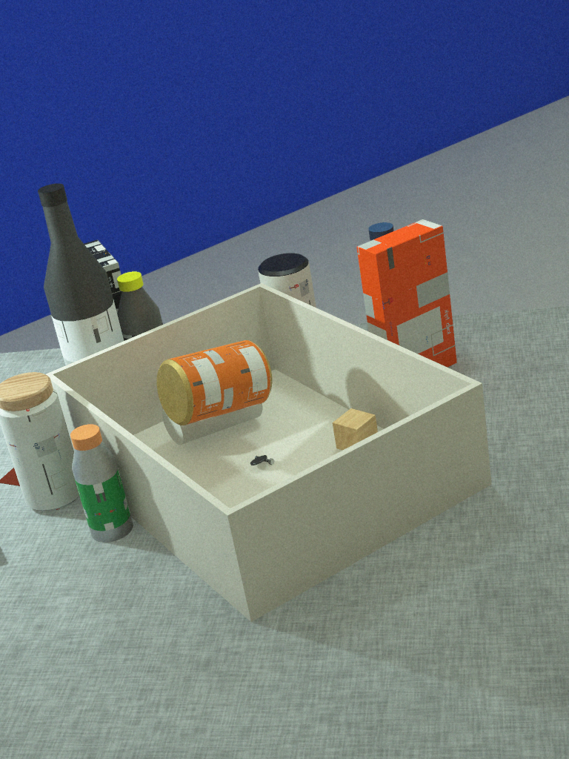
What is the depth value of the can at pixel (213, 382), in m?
Depth: 1.3 m.

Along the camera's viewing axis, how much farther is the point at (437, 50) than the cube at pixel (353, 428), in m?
It's 3.4 m deeper.

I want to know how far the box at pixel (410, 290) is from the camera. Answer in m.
Somewhere near 1.4 m.

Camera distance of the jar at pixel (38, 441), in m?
1.3 m from the camera.

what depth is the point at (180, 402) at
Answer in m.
That's 1.3 m.

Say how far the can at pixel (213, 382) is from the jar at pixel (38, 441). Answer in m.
approx 0.2 m

